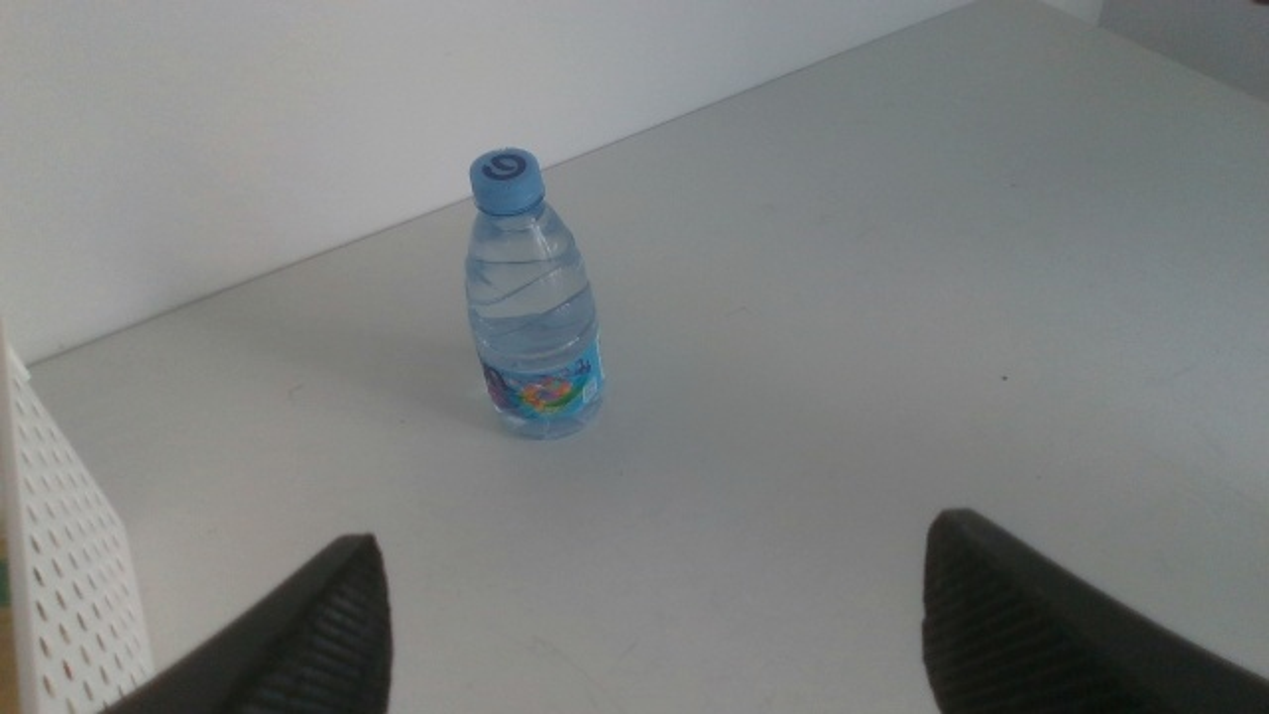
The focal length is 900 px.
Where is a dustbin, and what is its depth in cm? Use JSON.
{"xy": [70, 556], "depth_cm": 38.6}
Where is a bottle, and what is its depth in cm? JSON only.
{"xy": [534, 298], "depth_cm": 41.1}
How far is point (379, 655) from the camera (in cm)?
11.2
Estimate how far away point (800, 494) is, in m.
0.458
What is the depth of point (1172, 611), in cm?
39.9
